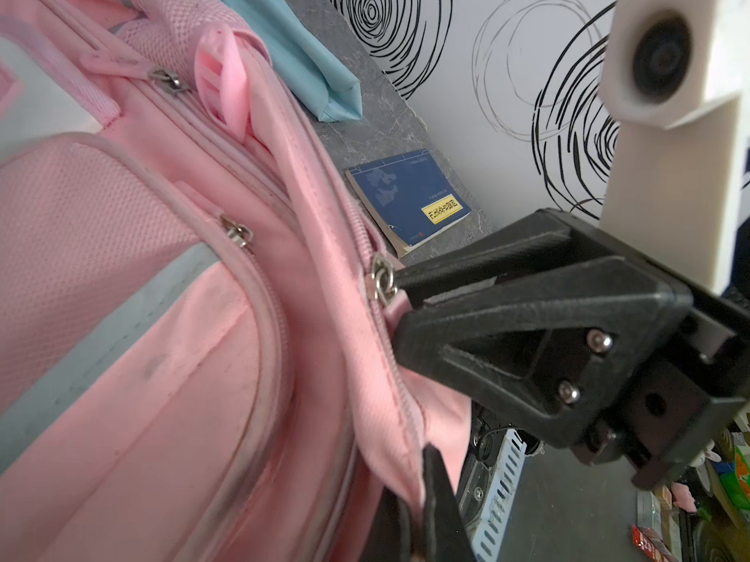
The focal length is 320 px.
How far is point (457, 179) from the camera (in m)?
0.595
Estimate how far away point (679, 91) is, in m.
0.090
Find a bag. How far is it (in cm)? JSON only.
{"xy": [207, 264], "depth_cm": 12.0}
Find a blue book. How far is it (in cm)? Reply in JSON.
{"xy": [409, 197], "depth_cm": 46.8}
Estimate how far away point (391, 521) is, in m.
0.066
